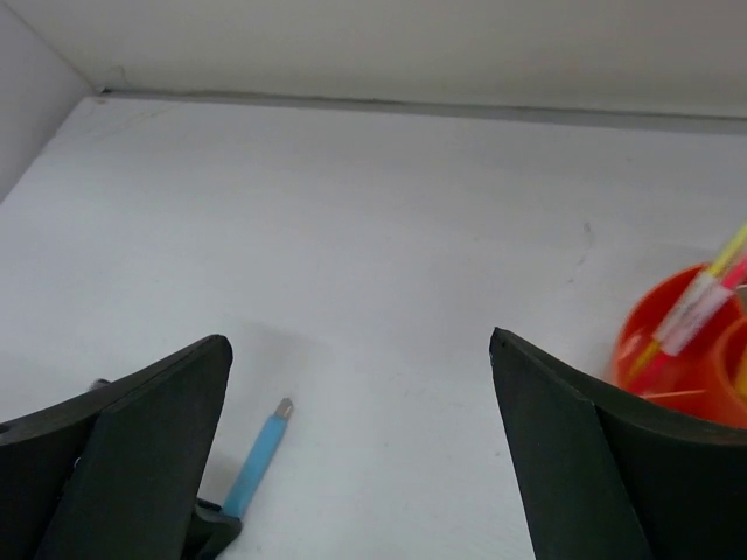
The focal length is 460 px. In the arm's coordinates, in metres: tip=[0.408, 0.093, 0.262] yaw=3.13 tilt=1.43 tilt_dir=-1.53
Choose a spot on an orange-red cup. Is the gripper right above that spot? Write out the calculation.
Orange-red cup: pixel (693, 385)
Where the gripper would land: (467, 467)
Error right in the image ~ 0.138 m
Error up in the image ~ 0.021 m
Image right, in the arm's axes = (cos(yaw), sin(yaw)) = (cos(3.13), sin(3.13)) = (-1.000, 0.012)
Image up, in the arm's axes = (-sin(yaw), cos(yaw)) = (-0.012, -1.000)
Move = error right * image right + error up * image up = 0.138 * (-1.000, 0.012) + 0.021 * (-0.012, -1.000) = (-0.138, -0.019) m
Target = tip + move = (0.408, 0.093) + (-0.138, -0.019) = (0.270, 0.074) m
Length of the move = sqrt((-0.138)**2 + (-0.019)**2) = 0.139 m
Lined up (within 0.02 m)? 0.139 >= 0.02, so no
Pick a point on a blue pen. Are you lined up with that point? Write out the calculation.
Blue pen: pixel (269, 440)
Where the gripper would land: (467, 467)
Error right in the image ~ -0.166 m
Error up in the image ~ 0.030 m
Image right, in the arm's axes = (cos(yaw), sin(yaw)) = (cos(3.13), sin(3.13)) = (-1.000, 0.012)
Image up, in the arm's axes = (-sin(yaw), cos(yaw)) = (-0.012, -1.000)
Move = error right * image right + error up * image up = -0.166 * (-1.000, 0.012) + 0.030 * (-0.012, -1.000) = (0.166, -0.032) m
Target = tip + move = (0.408, 0.093) + (0.166, -0.032) = (0.574, 0.061) m
Length of the move = sqrt(0.166**2 + (-0.032)**2) = 0.169 m
Lined up (within 0.02 m)? 0.169 >= 0.02, so no
